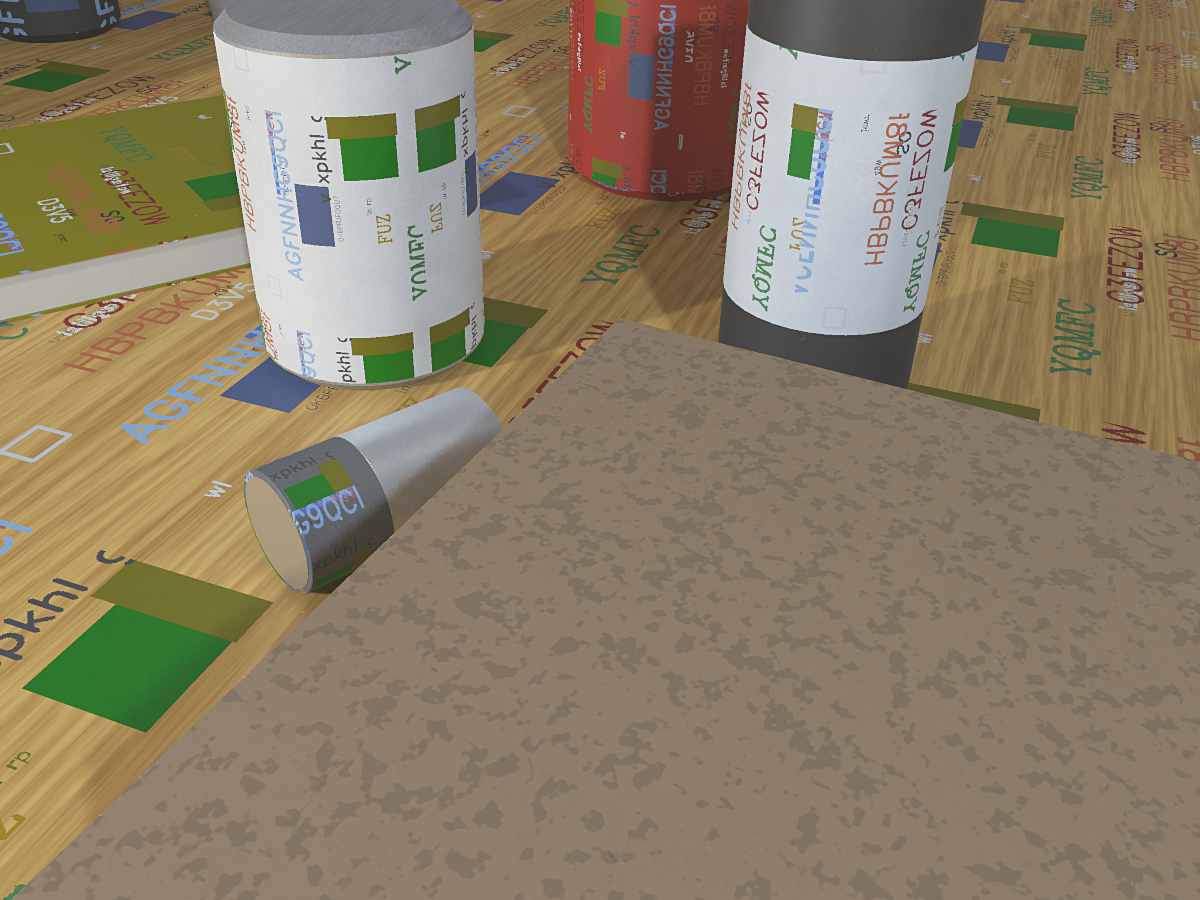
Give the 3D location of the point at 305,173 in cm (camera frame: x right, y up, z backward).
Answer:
(-8.3, 7.8, -32.1)

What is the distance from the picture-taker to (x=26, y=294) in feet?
1.302

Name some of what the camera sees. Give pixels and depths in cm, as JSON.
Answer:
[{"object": "can", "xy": [358, 183], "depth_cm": 32.3}]

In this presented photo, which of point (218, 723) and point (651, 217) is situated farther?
point (651, 217)

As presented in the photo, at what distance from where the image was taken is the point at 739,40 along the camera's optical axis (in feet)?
1.529

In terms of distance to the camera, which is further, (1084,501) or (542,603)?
(1084,501)

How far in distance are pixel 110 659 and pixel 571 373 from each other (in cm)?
12.6

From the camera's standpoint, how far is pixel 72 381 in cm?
36.5

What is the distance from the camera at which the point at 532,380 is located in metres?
0.373

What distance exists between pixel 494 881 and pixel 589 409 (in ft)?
0.372

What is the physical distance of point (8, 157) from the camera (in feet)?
1.574

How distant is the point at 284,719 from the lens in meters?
0.166

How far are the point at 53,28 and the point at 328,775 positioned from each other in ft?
2.184

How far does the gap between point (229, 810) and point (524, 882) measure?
41 millimetres

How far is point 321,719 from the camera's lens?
0.166m

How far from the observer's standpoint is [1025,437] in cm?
23.3

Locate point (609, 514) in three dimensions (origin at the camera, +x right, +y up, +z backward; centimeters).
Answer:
(0.2, -1.2, -20.8)
